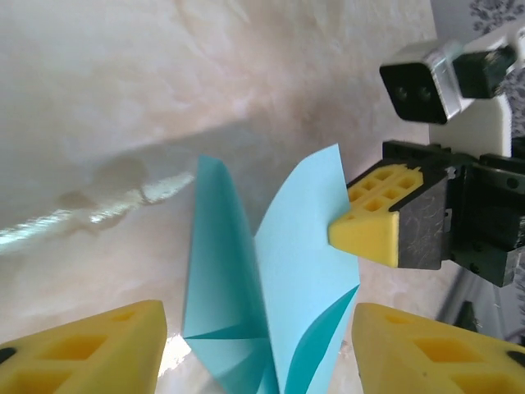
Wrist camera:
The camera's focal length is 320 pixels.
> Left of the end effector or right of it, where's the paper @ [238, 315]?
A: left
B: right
A: left
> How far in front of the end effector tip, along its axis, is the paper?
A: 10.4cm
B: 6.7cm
B: 6.7cm
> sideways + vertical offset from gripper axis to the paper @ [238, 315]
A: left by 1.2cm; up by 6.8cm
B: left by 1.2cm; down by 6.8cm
B: left by 1.2cm; down by 6.8cm
